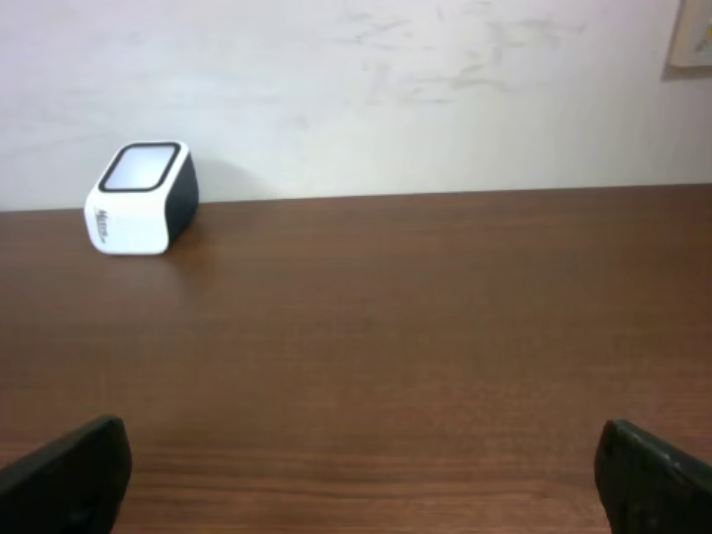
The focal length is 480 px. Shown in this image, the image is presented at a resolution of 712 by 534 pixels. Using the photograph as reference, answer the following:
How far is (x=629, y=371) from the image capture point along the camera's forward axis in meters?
0.329

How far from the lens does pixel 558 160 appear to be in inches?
23.23

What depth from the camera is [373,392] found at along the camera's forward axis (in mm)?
328

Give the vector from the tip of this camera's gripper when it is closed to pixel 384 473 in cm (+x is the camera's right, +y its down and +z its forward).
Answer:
(1.6, 8.3, 17.8)

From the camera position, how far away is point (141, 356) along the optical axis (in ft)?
1.228

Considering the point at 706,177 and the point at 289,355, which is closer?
the point at 289,355

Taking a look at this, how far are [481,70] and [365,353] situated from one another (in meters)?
0.361

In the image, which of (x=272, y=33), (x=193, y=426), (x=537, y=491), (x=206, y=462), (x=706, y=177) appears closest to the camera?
(x=537, y=491)

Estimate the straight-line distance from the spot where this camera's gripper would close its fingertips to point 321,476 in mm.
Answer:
199

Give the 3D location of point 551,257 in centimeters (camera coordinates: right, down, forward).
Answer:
(19.0, -0.9, 46.6)

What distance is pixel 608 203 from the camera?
562 mm

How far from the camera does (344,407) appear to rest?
1.042ft

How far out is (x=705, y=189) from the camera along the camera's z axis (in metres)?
0.584

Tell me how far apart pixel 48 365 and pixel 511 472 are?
1.128 ft

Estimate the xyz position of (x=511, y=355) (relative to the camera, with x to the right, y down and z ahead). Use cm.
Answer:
(11.3, 6.5, 35.1)

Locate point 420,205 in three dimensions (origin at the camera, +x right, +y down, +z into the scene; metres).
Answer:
(0.079, -0.075, 0.589)

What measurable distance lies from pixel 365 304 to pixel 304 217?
19.7 cm

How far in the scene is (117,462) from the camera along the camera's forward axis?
0.302 ft

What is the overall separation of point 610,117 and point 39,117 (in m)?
0.686

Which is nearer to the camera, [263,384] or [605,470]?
[605,470]

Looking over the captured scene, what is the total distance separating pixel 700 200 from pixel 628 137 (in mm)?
111

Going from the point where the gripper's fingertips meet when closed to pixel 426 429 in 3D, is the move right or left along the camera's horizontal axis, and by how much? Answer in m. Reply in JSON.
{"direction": "right", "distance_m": 0.043}

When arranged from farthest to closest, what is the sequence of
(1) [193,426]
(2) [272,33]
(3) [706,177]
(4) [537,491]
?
(3) [706,177], (2) [272,33], (1) [193,426], (4) [537,491]

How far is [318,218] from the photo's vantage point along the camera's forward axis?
57.2 centimetres

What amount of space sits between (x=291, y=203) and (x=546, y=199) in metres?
0.317

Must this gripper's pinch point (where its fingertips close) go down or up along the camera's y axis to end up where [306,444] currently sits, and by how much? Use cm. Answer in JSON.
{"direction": "down", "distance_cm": 7.4}
